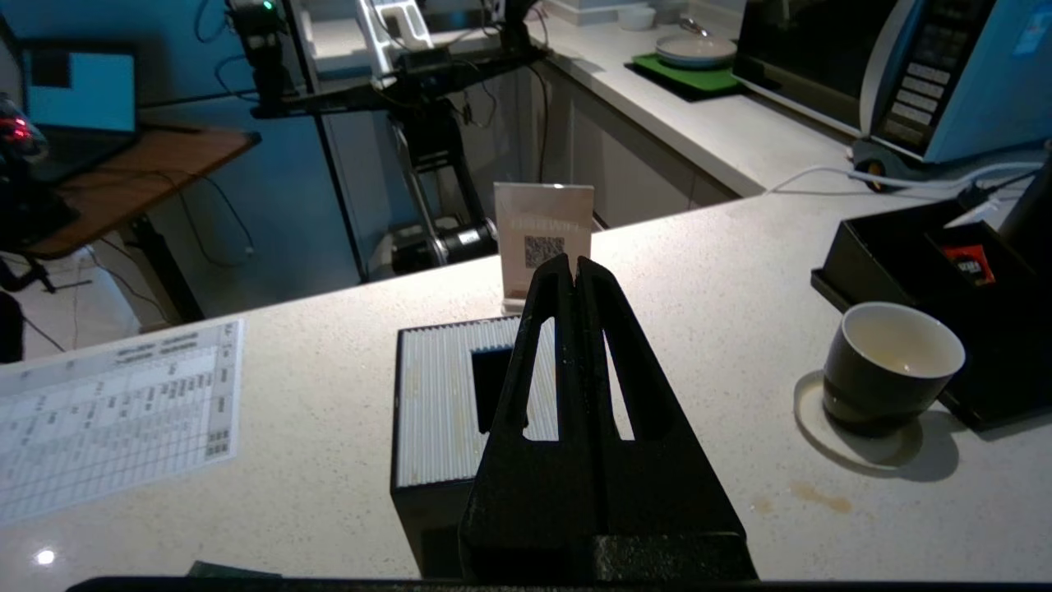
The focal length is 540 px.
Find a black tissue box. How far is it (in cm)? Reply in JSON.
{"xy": [444, 402], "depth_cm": 33.6}
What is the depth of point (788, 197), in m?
0.811
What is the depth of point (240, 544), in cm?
41.5
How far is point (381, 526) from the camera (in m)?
0.429
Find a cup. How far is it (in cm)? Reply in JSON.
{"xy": [887, 371], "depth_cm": 41.6}
